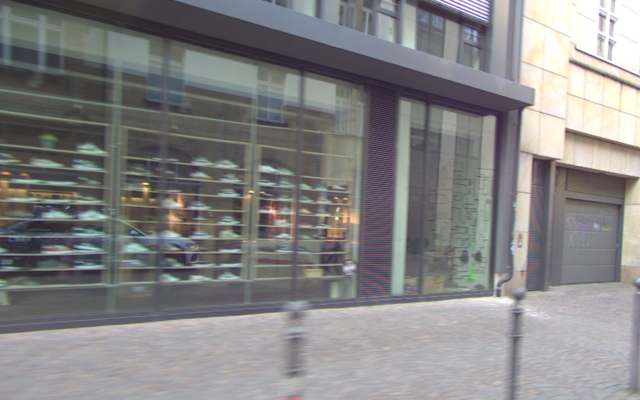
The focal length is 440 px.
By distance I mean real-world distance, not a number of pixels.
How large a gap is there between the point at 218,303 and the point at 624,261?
1264cm

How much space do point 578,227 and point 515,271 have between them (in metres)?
4.07

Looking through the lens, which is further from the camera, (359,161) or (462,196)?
(462,196)

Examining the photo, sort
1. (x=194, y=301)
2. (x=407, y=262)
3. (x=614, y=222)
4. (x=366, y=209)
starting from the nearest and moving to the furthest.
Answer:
(x=194, y=301)
(x=366, y=209)
(x=407, y=262)
(x=614, y=222)

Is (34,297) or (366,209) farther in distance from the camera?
(366,209)

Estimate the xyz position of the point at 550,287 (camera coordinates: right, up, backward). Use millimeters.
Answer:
(5721, -2083, -10768)

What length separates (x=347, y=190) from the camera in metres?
7.73

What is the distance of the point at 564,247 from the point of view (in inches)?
478

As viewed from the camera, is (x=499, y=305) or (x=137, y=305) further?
(x=499, y=305)

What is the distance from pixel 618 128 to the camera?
40.4 feet

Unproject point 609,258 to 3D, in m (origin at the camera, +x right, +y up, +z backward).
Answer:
(9.00, -1.75, -13.49)

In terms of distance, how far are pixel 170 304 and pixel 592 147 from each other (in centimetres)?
1135

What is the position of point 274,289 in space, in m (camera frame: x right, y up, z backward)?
(-0.87, -1.66, -8.46)

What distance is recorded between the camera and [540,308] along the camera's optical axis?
8013mm

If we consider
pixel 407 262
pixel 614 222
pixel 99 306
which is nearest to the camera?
pixel 99 306

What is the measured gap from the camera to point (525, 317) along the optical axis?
7209mm

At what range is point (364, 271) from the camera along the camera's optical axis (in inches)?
306

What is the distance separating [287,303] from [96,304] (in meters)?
2.70

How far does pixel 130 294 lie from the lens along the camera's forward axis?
595 centimetres

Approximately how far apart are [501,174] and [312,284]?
4.55 m

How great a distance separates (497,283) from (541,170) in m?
3.24

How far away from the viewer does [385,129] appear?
802cm

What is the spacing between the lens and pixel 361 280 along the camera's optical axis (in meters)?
7.70
